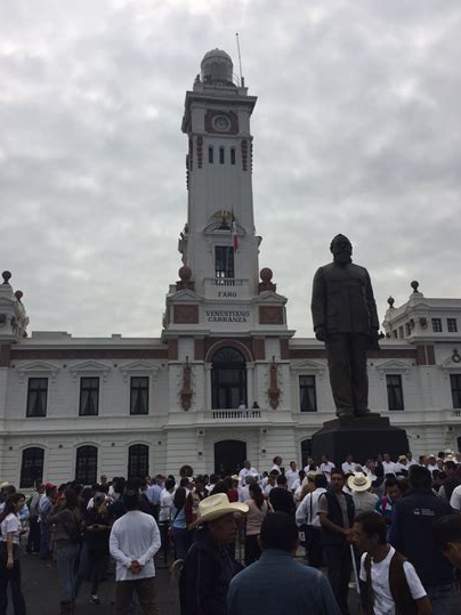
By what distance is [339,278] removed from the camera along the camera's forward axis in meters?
12.2

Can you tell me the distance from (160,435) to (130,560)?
25.2 metres

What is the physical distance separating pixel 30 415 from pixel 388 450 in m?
24.8

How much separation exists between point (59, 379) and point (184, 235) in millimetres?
13190

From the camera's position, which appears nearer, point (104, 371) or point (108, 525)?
point (108, 525)

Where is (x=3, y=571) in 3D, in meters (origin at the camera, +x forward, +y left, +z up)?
(8.48, 3.35, -3.91)

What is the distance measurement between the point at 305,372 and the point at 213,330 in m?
6.20

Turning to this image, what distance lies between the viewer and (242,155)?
37.3 m

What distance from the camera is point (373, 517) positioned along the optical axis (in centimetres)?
419

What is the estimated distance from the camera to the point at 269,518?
3.47 m

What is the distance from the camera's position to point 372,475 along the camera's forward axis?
10.9 meters

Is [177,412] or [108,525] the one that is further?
[177,412]

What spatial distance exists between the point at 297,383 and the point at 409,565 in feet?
97.7

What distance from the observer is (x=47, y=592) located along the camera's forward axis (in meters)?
10.8

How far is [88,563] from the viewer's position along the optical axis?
10.4 meters

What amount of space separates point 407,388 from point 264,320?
1003cm

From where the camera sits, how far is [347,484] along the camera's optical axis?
882cm

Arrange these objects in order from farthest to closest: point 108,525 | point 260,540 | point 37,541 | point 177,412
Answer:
point 177,412 → point 37,541 → point 108,525 → point 260,540

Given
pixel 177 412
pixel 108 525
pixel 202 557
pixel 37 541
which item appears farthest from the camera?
pixel 177 412

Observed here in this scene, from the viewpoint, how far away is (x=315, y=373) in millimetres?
33985

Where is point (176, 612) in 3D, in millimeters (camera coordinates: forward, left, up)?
(8533, 811, -4579)

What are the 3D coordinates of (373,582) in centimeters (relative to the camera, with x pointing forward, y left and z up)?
(415, -106, -203)
